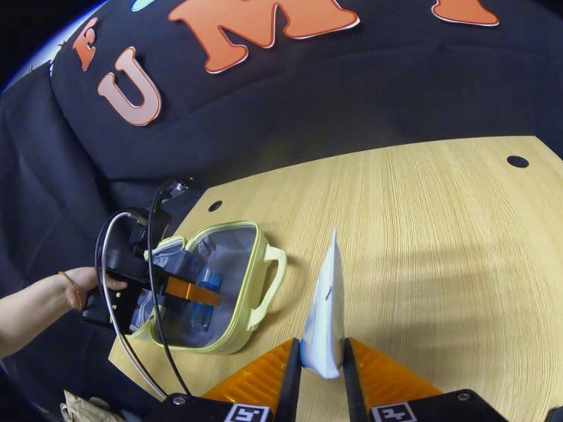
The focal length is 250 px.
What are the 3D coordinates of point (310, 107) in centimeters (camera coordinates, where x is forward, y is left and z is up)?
(52.4, -5.9, 27.4)

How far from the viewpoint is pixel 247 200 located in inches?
27.41

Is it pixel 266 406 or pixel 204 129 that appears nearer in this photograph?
pixel 266 406

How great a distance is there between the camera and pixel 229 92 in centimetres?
53.4

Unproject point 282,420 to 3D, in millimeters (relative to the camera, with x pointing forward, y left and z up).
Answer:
(55, 4, -82)

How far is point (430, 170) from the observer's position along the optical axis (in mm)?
436

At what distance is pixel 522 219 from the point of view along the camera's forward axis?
24.5 centimetres

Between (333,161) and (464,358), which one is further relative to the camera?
(333,161)

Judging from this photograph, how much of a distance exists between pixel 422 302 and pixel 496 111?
1.643ft

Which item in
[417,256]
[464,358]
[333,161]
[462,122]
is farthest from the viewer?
[333,161]

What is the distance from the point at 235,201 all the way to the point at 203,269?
0.903 ft

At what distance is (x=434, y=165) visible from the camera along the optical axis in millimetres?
439

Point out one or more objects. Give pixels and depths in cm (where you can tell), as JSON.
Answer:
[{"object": "light wooden table", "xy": [453, 246], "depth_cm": 28.8}, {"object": "white tapered tube", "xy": [324, 312]}]

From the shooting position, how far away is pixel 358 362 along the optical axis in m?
0.093

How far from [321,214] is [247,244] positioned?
0.167 meters

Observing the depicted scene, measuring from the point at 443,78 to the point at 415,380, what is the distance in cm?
55.7

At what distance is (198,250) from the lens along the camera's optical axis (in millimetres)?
536

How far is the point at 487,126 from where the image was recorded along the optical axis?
0.385 meters
